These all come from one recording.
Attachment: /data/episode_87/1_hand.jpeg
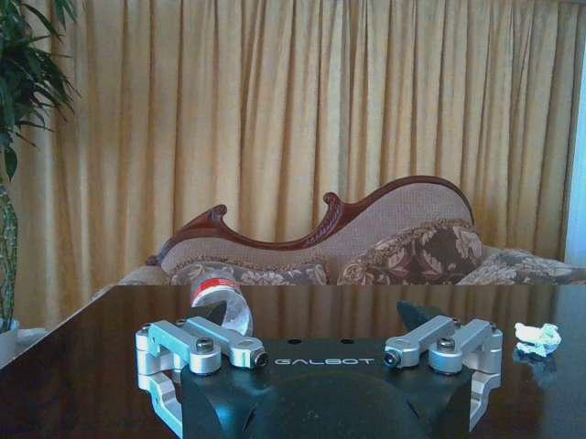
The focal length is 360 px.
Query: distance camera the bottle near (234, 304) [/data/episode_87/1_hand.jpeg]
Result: 0.38 m.
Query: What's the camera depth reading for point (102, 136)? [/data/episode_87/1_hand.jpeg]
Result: 2.14 m.
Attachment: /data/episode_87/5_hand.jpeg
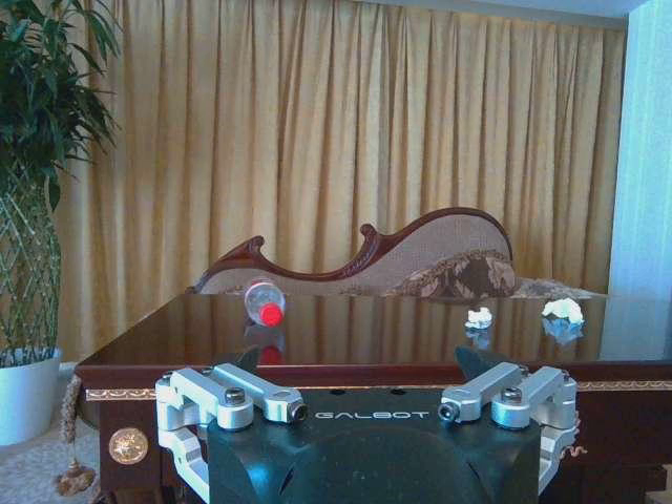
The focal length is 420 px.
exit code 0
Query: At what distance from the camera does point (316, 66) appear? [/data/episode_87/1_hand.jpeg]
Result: 2.27 m.
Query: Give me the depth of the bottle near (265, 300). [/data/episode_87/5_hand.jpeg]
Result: 0.65 m.
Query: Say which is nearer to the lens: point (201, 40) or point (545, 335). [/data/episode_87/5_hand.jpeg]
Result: Point (545, 335).
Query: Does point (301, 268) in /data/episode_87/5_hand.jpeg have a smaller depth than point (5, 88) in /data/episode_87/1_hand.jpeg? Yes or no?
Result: No.
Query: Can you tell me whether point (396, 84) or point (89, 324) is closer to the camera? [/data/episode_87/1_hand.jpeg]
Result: Point (89, 324).
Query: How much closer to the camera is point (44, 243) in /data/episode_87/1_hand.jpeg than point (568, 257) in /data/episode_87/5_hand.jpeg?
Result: 0.79 m.
